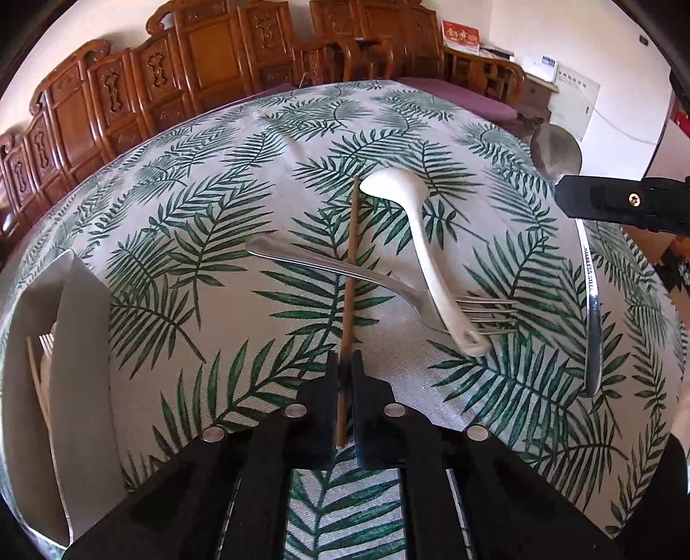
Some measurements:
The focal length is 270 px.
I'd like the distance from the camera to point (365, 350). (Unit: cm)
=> 13.1cm
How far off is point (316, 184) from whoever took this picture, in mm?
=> 218mm
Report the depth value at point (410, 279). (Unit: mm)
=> 156mm
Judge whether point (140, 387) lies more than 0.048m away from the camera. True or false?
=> true
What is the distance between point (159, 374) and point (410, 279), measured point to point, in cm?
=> 16.3cm
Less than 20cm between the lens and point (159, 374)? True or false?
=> true
